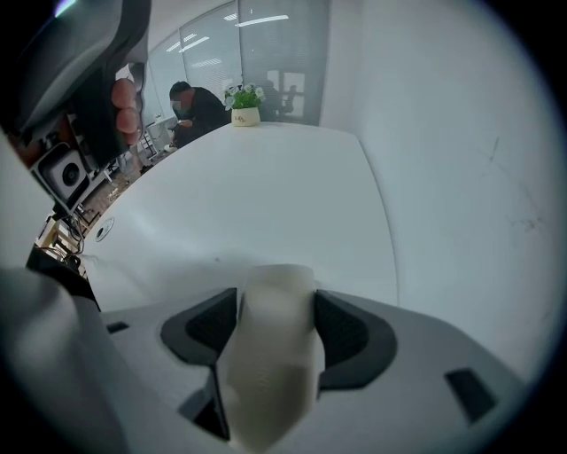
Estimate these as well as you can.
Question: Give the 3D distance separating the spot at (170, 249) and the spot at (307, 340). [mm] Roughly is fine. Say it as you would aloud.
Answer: one hundred sixty-five millimetres

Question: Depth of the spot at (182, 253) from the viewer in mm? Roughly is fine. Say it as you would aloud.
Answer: one hundred twenty-six millimetres

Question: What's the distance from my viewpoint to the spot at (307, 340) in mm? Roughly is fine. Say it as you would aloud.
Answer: seventy-six millimetres

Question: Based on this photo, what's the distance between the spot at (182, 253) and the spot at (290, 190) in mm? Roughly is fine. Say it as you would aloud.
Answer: one hundred sixty-one millimetres

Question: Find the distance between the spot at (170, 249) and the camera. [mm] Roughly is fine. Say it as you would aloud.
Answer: one hundred twenty-eight millimetres

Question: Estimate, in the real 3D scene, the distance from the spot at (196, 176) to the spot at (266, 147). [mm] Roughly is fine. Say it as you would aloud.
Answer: one hundred seventy-seven millimetres

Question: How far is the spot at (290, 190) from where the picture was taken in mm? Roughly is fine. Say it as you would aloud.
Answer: one hundred ninety-two millimetres

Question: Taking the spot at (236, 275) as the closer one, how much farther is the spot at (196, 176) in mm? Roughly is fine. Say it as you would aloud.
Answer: one hundred ten millimetres

